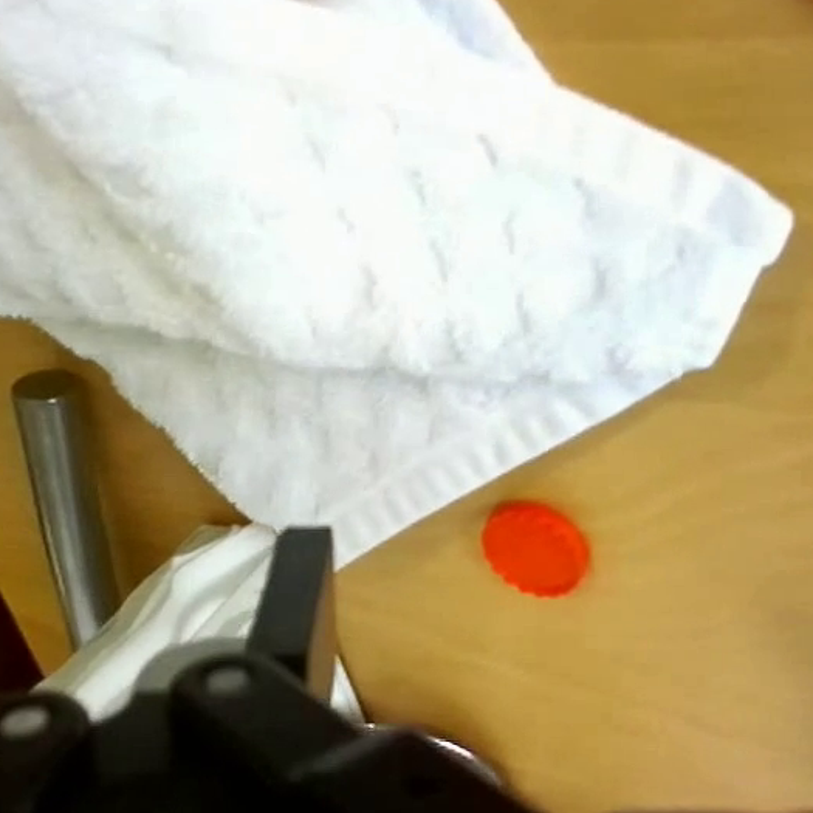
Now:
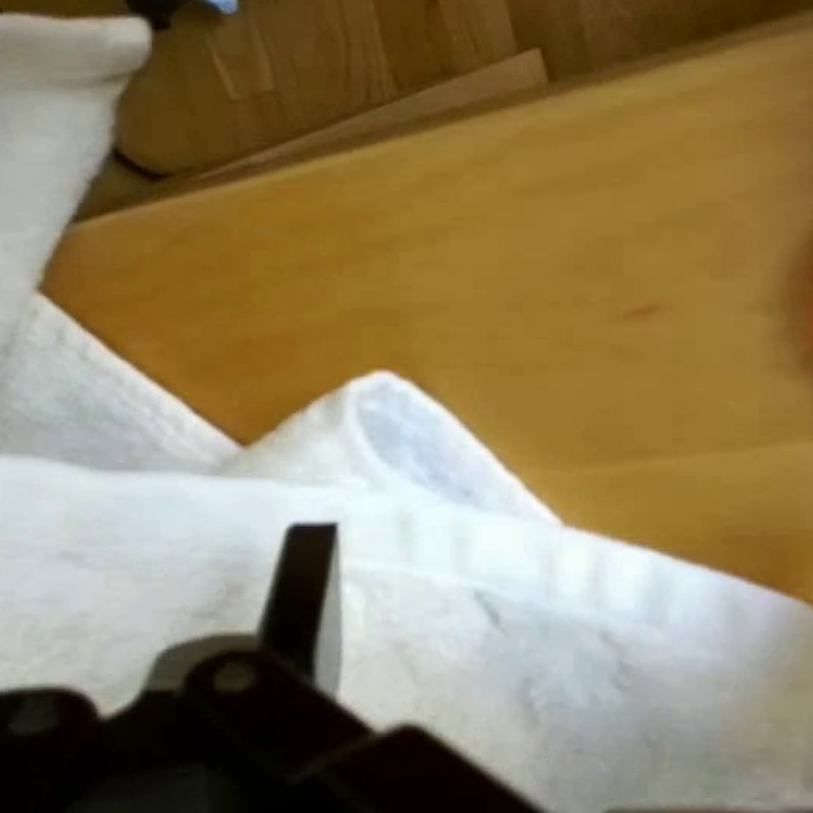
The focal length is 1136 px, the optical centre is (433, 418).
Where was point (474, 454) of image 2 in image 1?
[496, 19]
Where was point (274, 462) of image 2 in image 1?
[332, 1]
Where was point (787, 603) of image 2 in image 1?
[725, 171]
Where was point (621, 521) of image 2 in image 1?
[609, 94]
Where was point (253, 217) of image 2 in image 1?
out of view
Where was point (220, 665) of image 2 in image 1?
on the gripper
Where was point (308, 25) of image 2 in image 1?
out of view
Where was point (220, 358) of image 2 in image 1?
out of view
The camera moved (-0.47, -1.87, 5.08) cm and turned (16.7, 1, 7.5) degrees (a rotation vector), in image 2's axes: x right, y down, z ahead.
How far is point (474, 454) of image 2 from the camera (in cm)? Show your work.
In image 1: (496, 19)
Lens distortion: small
With the camera's turn undone = (496, 19) rotated by (-16.7, -1, -7.5) degrees = (444, 361)
Parallax in y = 361 - 454 = -93 px
Pixels from centre = 361 - 418 = -57 px
Depth = (focal length * move down - pixels from centre * move ahead) / parallax = (1136 * (-1.87) - (-57) * 5.08) / (-93) = (-2124.32 - (-289.56)) / (-93) = -1834.76 / (-93) = 19.7 cm
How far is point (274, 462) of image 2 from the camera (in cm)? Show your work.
In image 1: (332, 1)
Lens distortion: small
With the camera's turn undone = (332, 1) rotated by (-16.7, -1, -7.5) degrees = (289, 365)
Parallax in y = 365 - 462 = -97 px
Pixels from centre = 365 - 418 = -53 px
Depth = (focal length * move down - pixels from centre * move ahead) / parallax = (1136 * (-1.87) - (-53) * 5.08) / (-97) = (-2124.32 - (-269.24)) / (-97) = -1855.08 / (-97) = 19.1 cm
